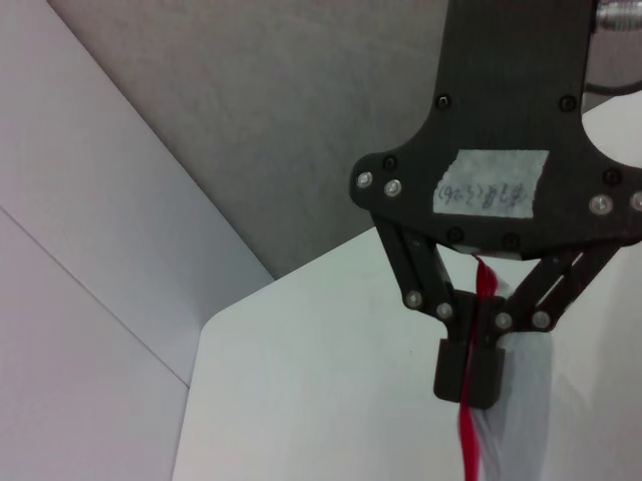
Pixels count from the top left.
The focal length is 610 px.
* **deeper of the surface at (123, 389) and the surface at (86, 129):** the surface at (86, 129)
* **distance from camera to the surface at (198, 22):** 87.3 centimeters
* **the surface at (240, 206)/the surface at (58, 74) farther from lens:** the surface at (240, 206)
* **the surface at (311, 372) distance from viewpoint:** 59.9 centimeters
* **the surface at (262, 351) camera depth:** 67.4 centimeters
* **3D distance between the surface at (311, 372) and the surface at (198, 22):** 54.4 centimeters
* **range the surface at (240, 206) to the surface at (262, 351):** 40.6 centimeters
